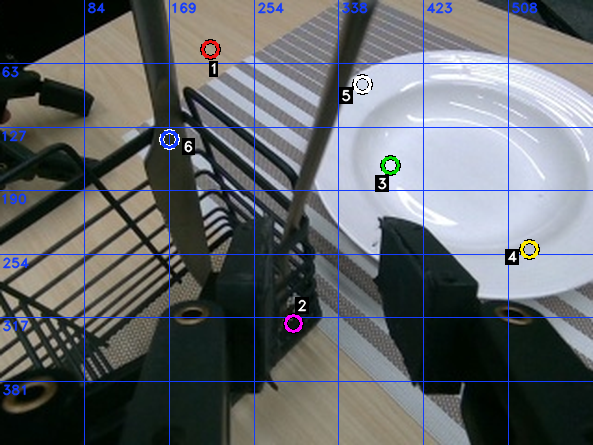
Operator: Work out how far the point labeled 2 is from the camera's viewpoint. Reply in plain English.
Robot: Approximately 216 millimetres.
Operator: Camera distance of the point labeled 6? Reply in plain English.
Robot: Close to 167 millimetres.
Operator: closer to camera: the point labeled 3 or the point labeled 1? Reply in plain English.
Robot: The point labeled 3, by the look of it.
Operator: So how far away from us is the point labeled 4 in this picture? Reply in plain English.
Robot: Approximately 239 millimetres.
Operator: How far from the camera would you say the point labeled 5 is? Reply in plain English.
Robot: 312 millimetres or so.
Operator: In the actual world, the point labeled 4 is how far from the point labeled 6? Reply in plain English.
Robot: About 210 millimetres apart.
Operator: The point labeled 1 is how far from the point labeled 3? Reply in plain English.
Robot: Best guess: 233 millimetres.
